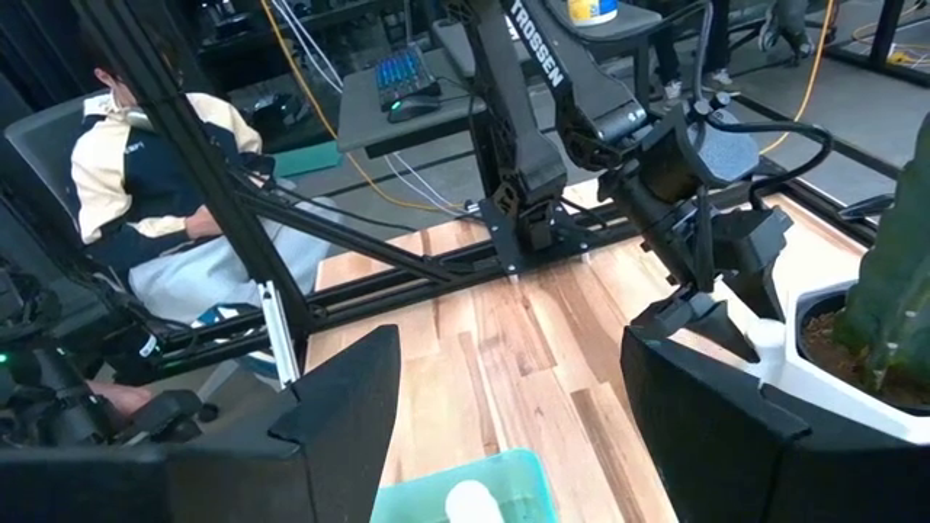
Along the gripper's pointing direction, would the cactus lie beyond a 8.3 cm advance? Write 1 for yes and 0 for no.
1

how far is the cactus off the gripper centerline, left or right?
25.4 cm right.

